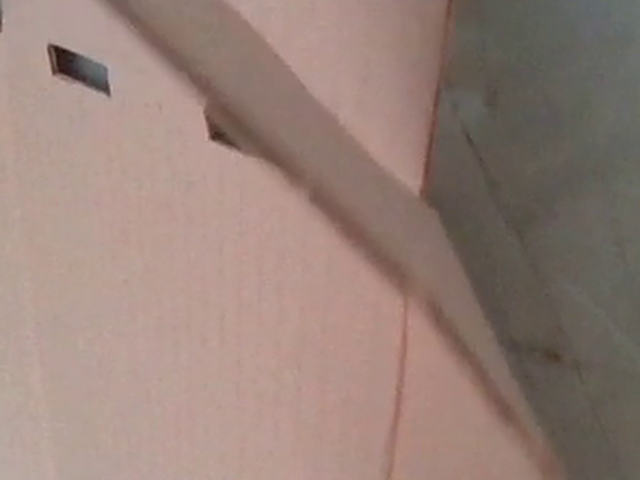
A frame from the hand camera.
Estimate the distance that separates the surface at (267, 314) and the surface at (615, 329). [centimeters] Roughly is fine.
Measured point to point, the surface at (267, 314) and the surface at (615, 329) are 5 centimeters apart.
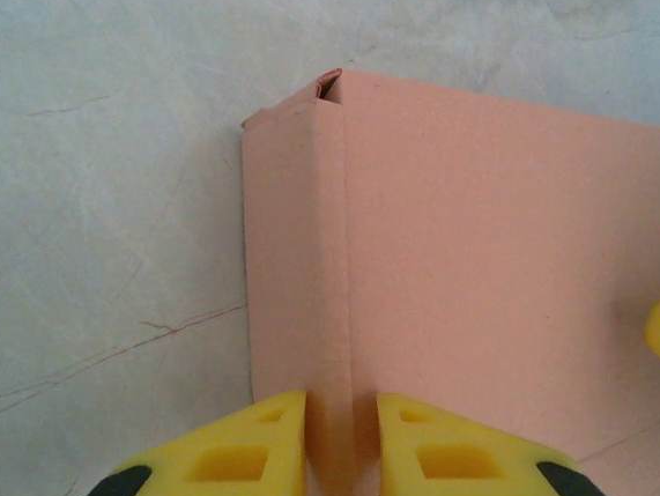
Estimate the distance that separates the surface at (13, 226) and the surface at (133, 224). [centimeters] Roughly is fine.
Measured point to point, the surface at (13, 226) and the surface at (133, 224) are 2 centimeters apart.
